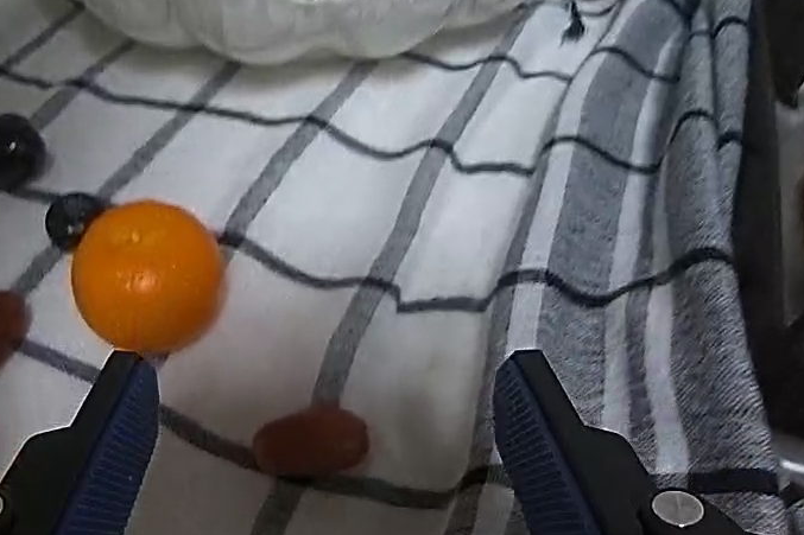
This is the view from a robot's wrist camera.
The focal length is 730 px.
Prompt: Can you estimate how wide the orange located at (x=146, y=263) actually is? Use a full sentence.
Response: The width across the orange located at (x=146, y=263) works out to 4.3 cm.

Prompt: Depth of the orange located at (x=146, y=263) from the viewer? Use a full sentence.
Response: From the viewpoint of this photo, the orange located at (x=146, y=263) is 19.3 cm away.

